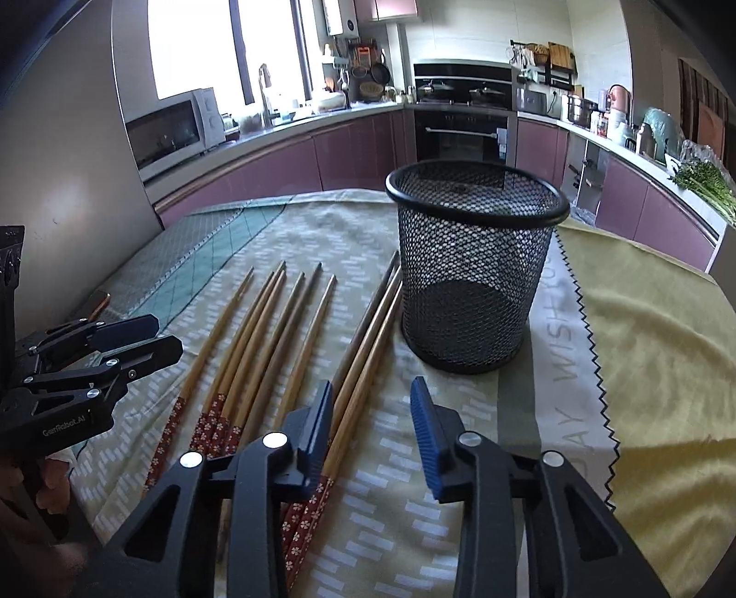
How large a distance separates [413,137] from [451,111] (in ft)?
1.31

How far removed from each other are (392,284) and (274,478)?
17.1 centimetres

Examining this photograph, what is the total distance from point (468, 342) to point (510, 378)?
3.9 cm

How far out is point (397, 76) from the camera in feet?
6.42

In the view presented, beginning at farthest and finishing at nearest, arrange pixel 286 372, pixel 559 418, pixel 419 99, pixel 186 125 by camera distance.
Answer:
pixel 419 99 > pixel 186 125 > pixel 286 372 > pixel 559 418

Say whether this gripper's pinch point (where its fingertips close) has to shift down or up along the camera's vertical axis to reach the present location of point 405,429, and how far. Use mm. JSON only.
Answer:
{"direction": "down", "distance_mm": 19}

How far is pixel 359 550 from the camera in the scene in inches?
3.61

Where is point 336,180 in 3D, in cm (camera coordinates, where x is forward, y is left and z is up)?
(122.0, 15.8, 65.1)

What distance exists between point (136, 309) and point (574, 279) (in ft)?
1.47

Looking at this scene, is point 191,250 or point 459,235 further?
point 191,250

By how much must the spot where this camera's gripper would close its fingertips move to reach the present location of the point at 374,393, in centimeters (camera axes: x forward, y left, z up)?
(2.1, -0.1, -0.5)

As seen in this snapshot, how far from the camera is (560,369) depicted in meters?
0.14

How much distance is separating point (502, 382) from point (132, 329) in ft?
0.83

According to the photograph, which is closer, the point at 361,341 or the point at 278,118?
the point at 361,341

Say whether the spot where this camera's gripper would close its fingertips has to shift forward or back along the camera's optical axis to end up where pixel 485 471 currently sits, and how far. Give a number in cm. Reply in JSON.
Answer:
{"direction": "back", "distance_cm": 6.9}

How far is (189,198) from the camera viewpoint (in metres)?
0.55

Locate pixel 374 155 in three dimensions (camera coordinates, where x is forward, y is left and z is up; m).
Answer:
(1.584, -0.030, 1.031)

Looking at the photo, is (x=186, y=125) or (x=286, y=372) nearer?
(x=286, y=372)

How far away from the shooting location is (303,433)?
81 millimetres

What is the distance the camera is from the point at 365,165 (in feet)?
4.87

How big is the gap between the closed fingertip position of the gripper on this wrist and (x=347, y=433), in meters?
0.03

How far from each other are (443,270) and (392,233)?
0.17m

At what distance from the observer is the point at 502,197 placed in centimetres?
13.1

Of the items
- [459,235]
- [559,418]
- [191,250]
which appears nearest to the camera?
[459,235]

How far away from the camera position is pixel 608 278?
19.1 cm

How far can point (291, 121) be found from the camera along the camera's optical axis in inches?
54.58

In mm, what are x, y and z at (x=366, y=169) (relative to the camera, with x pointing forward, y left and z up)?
(1507, 21, 882)
